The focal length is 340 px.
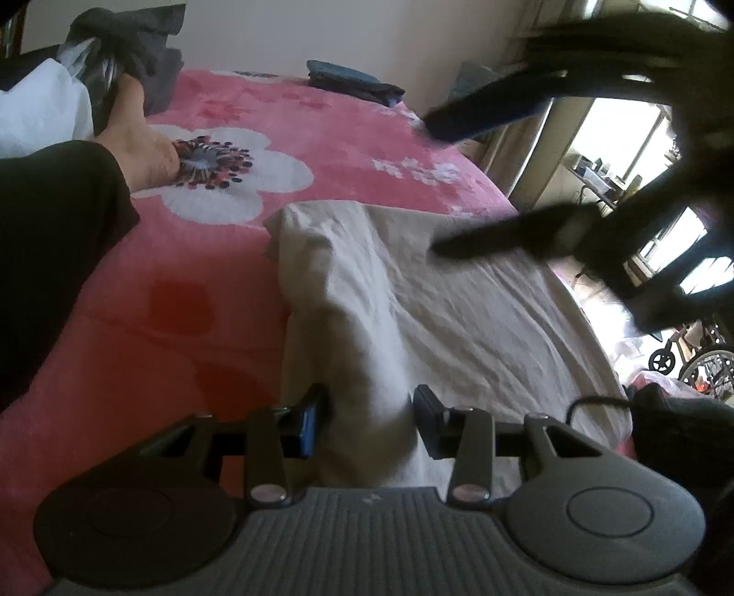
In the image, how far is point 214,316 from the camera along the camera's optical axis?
0.643ft

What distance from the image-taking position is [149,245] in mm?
217

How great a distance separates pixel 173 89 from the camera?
412 mm

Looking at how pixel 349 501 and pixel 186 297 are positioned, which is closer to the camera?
pixel 349 501

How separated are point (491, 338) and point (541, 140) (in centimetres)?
191.4

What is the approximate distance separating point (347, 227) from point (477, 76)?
168.4 cm

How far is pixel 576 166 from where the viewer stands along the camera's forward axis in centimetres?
159.4

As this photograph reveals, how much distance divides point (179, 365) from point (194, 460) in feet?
0.382

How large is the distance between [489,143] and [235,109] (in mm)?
1510

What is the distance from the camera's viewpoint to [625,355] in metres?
1.363

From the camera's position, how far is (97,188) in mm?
175

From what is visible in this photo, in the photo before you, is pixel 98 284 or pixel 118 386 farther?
pixel 98 284

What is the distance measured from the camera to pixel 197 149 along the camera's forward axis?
334mm

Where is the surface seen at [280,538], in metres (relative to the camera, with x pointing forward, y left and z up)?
(0.050, 0.016, -0.039)

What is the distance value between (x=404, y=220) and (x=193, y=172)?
0.236 metres

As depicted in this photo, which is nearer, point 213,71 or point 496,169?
point 213,71

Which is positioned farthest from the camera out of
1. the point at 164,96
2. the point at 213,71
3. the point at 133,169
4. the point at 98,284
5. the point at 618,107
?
the point at 618,107

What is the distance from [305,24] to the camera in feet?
3.749

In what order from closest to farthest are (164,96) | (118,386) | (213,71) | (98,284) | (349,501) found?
(349,501)
(118,386)
(98,284)
(164,96)
(213,71)

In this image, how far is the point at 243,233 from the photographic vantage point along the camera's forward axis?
0.258 meters

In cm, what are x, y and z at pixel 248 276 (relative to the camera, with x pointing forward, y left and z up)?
(22.8, 8.3, 2.8)

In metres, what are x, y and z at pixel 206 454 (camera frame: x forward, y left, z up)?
(0.072, 0.039, -0.034)

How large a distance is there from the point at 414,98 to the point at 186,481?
6.473 feet
